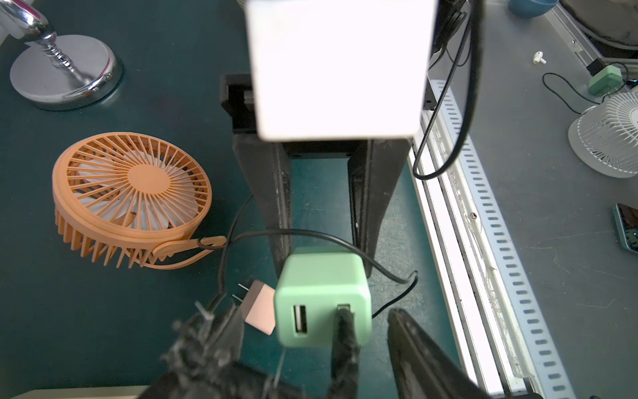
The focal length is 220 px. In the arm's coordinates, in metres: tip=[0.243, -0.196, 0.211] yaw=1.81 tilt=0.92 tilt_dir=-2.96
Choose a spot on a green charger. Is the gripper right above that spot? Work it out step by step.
Green charger: at (323, 297)
Spot straight below the gripper: (316, 320)
Gap right in the image: about 0.003 m
Gap up in the image: about 0.008 m
Image right, in the arm's axes = (cos(yaw), sin(yaw)) = (cos(1.81), sin(1.81)) = (-0.237, 0.972)
Image up, in the arm's axes = (-sin(yaw), cos(yaw)) = (-0.972, -0.237)
Move = gap right * image right + gap up * image up = 0.003 * (-0.237, 0.972) + 0.008 * (-0.972, -0.237) = (-0.008, 0.001) m
New position = tip + move = (0.243, -0.196) + (-0.008, 0.001) = (0.235, -0.195) m
Distance to move = sqrt((-0.008)^2 + 0.001^2) = 0.008 m
Lined up (within 0.02 m)? 0.008 < 0.02, so yes
